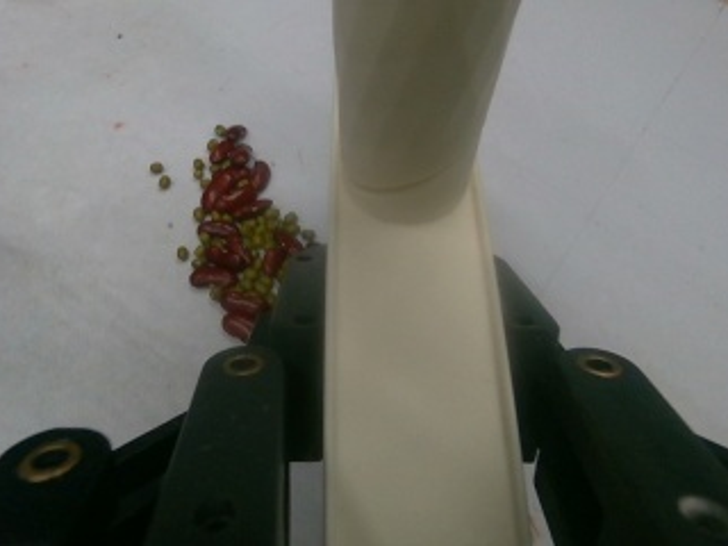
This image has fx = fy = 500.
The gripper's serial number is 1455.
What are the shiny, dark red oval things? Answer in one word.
Beans
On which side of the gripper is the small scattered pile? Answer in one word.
Left
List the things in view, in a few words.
Red beans, small green beans, cream tool, dark gripper, white surface
Let me know the depth of point (x=260, y=399). (Unit: m) Number only.
0.065
Give me the range from the camera to point (x=594, y=255). (Unit: m) Number only.
0.194
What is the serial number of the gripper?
The gripper's serial number is 1455.
how far is point (x=649, y=344) from the spot near (x=417, y=342) in real life
(Unit: m) Number only.
0.134
